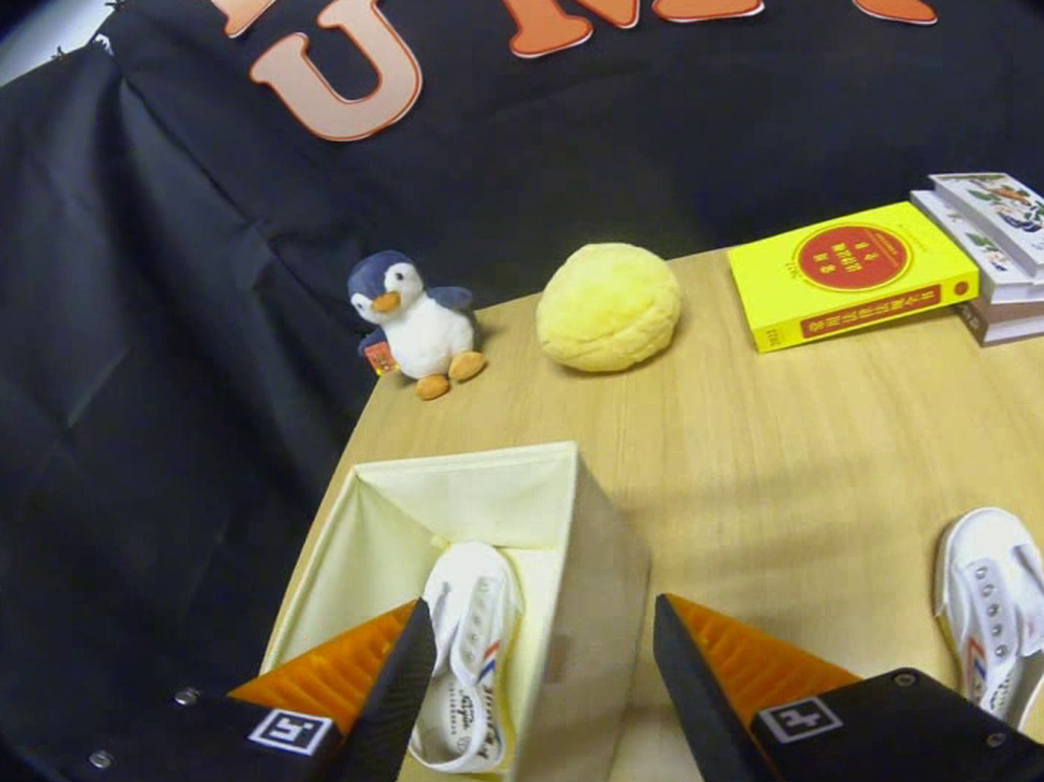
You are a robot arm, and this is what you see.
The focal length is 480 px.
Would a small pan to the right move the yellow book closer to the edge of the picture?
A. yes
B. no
B

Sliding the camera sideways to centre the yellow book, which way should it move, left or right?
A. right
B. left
A

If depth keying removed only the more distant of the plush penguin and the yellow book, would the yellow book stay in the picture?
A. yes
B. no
A

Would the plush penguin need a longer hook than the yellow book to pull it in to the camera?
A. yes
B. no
A

